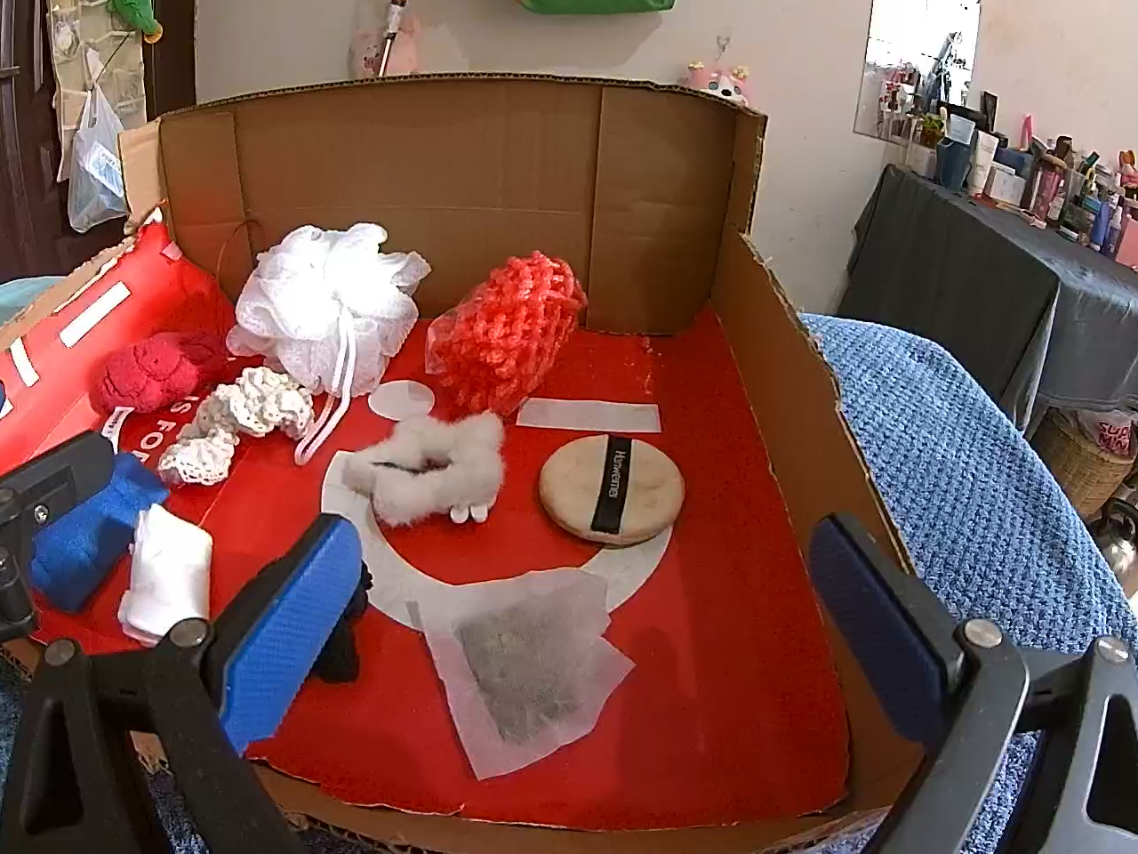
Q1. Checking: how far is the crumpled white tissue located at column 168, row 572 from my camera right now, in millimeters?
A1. 122 mm.

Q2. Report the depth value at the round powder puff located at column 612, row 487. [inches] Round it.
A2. 8 in.

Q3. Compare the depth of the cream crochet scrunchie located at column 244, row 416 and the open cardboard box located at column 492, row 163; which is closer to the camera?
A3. The cream crochet scrunchie.

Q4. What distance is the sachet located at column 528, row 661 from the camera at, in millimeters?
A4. 132 mm.

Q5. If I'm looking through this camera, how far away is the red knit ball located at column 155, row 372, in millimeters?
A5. 203 mm.

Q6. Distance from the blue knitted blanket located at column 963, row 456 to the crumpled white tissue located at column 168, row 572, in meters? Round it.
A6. 0.34 m.

